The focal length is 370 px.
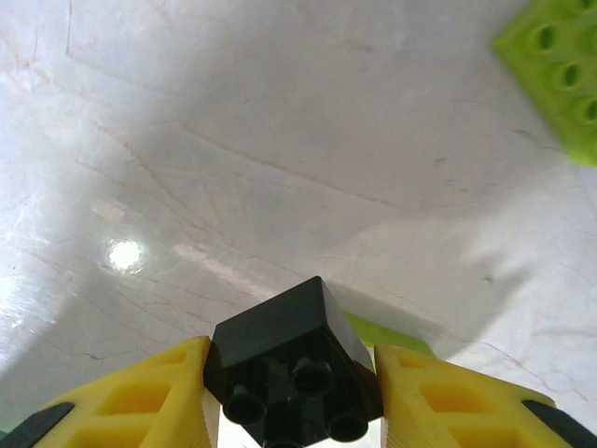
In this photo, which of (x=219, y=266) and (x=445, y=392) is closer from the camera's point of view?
(x=445, y=392)

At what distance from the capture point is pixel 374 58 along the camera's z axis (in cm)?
12.5

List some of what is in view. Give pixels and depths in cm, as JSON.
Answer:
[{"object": "small black lego", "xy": [289, 359], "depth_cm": 7.5}]

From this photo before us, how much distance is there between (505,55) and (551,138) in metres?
0.04

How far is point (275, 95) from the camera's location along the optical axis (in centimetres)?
12.6

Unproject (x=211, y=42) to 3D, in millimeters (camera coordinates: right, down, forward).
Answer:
(-27, -60, 119)

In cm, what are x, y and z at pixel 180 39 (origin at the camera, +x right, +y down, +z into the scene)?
(-3.6, -6.0, 11.7)

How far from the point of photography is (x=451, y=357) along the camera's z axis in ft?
0.57

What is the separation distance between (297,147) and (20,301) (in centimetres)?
12.2

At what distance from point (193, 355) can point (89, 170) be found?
8.3 centimetres

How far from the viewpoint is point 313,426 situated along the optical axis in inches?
3.15

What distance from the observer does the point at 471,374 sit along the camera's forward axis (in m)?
0.07

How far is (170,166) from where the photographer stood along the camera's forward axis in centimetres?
13.0

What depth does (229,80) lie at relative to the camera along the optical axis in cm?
12.3

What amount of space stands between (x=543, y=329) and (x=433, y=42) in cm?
14.3

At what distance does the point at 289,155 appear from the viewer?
5.26 inches

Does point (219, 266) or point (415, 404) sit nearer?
point (415, 404)

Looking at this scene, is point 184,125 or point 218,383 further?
point 184,125
